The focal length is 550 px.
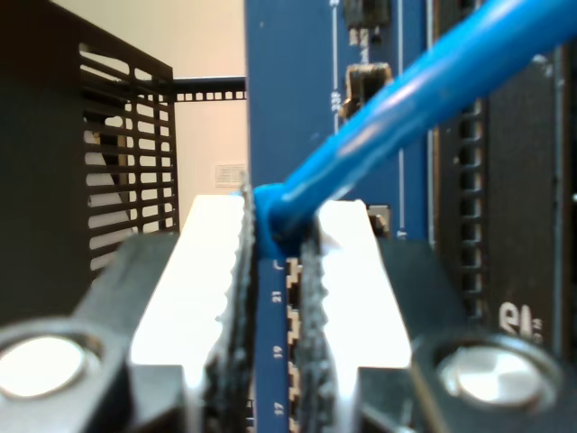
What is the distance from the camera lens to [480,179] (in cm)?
12.7

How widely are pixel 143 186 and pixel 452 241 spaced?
384 mm

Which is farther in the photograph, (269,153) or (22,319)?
(22,319)

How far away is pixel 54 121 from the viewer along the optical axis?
339 millimetres

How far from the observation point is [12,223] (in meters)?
0.292

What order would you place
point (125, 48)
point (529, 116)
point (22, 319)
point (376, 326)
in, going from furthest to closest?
1. point (125, 48)
2. point (22, 319)
3. point (529, 116)
4. point (376, 326)

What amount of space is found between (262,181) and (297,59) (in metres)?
0.032

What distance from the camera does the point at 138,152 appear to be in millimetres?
459

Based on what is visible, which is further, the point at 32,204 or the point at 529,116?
the point at 32,204

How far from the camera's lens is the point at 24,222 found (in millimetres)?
304

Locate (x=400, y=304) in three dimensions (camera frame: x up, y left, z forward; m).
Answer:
(-0.013, -0.015, 0.077)

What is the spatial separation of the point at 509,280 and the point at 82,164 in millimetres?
311

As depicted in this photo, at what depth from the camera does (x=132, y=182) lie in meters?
0.450

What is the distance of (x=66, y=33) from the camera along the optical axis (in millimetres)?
356

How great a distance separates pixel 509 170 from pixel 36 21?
0.300 m

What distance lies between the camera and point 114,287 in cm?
8.0

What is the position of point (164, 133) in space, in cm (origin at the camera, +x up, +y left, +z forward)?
(8.2, 13.3, 56.0)
